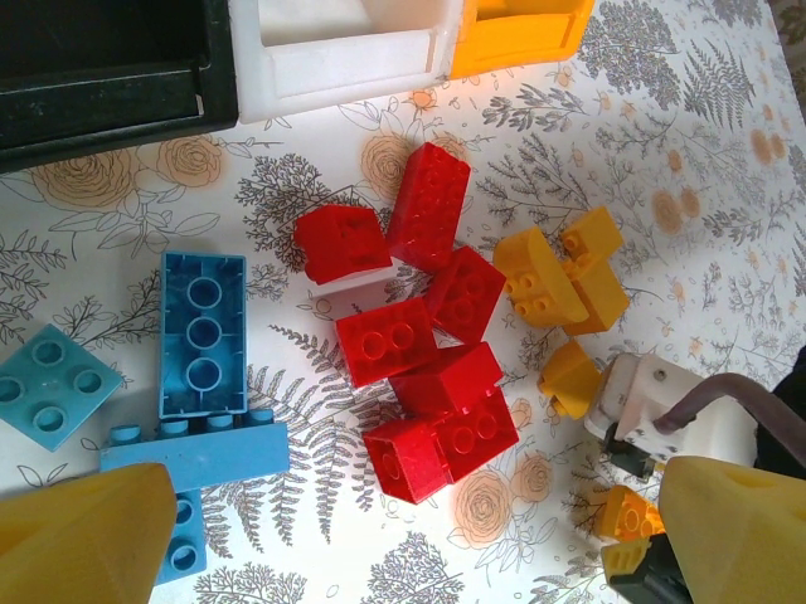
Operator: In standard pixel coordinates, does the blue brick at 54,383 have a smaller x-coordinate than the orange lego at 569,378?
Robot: yes
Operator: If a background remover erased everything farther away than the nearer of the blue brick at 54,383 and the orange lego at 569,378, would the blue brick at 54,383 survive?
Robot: yes
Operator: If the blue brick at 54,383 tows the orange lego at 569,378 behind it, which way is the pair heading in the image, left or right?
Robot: left
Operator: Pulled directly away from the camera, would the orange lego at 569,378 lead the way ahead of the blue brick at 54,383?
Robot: yes
